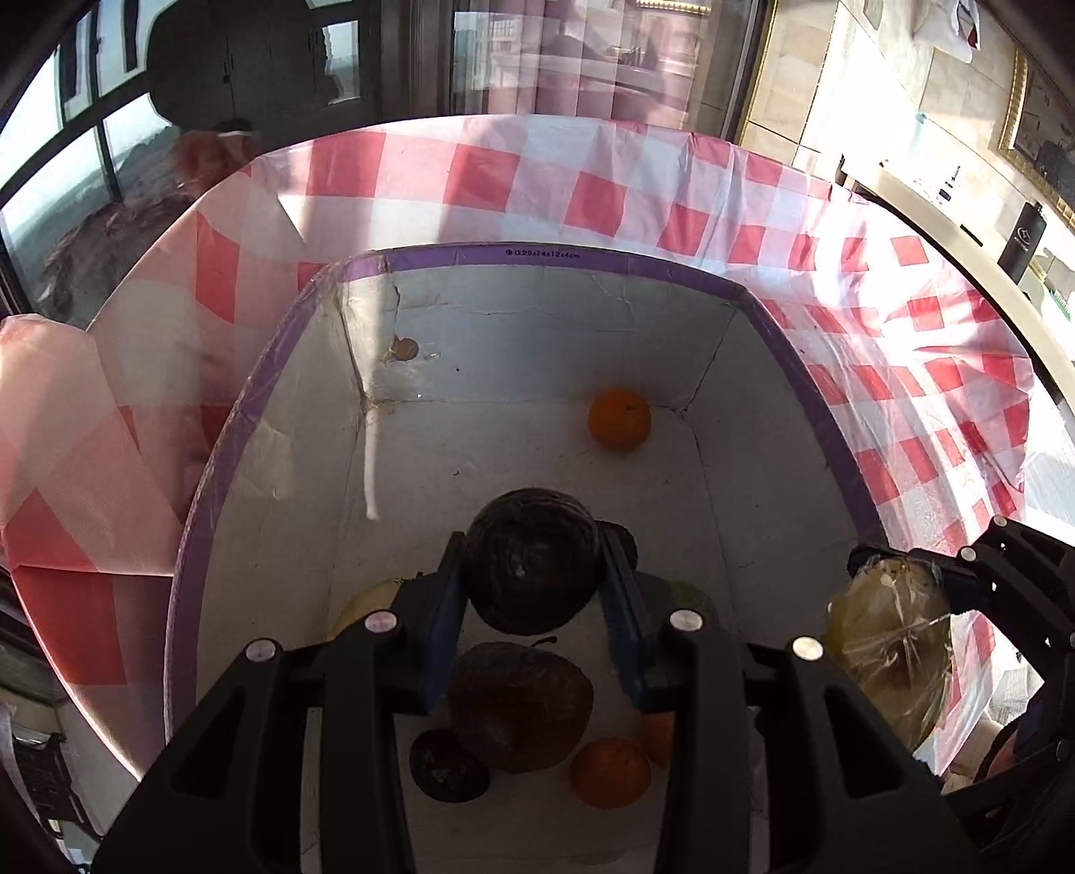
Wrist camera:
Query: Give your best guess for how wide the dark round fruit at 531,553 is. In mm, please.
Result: 35
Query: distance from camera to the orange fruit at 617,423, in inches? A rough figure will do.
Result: 10
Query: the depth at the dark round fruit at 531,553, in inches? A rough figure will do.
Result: 4
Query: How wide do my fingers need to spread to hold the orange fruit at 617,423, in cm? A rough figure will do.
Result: 4
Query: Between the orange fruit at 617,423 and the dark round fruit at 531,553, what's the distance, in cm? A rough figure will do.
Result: 17
